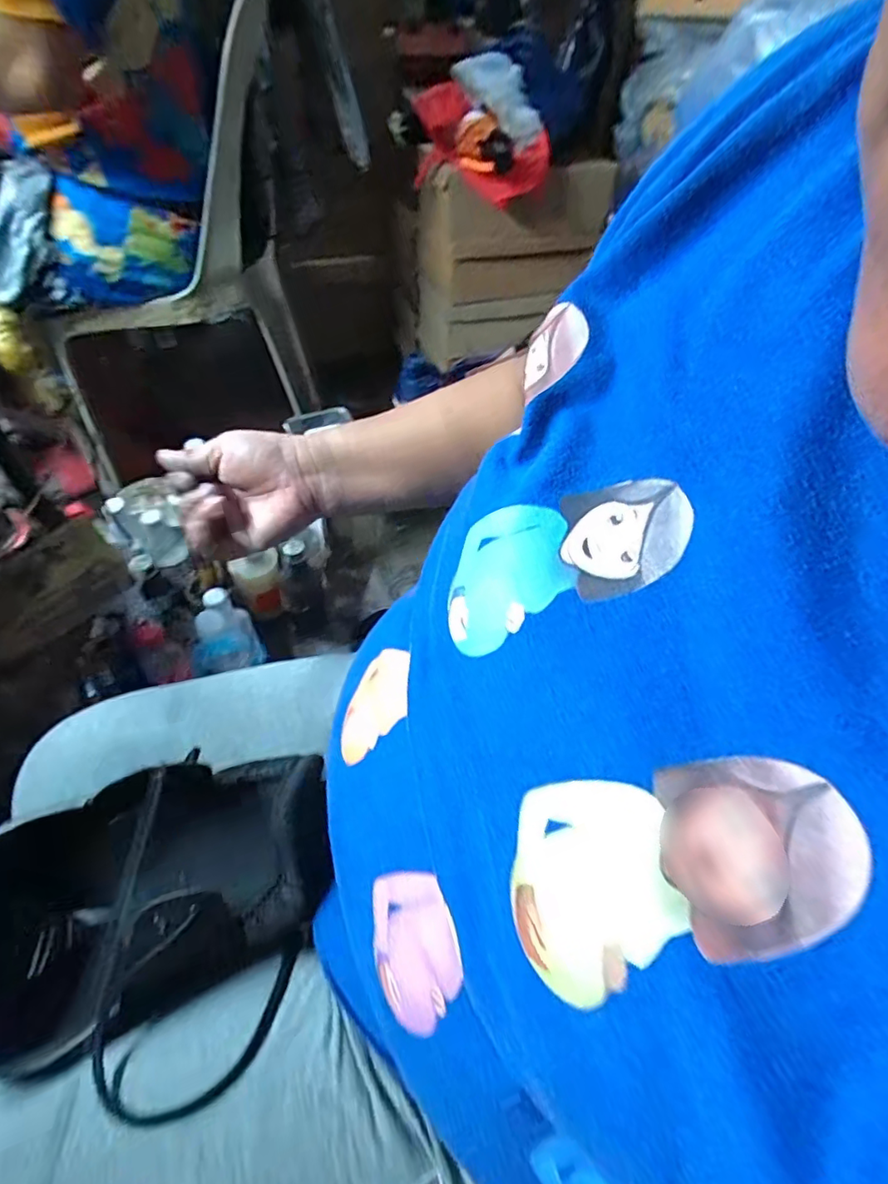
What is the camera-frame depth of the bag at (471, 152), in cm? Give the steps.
Edge pixels: (419, 163), (551, 162)
Actual size parallel to the image plane ≈ 21.7 cm
Apparent size = √((551 − 419)² + (163 − 162)²) = 132 px
Focal length ≈ 550 px
Depth = focal length × actual size / apparent size = 550 × 21.7 / 132 = 90.4 cm
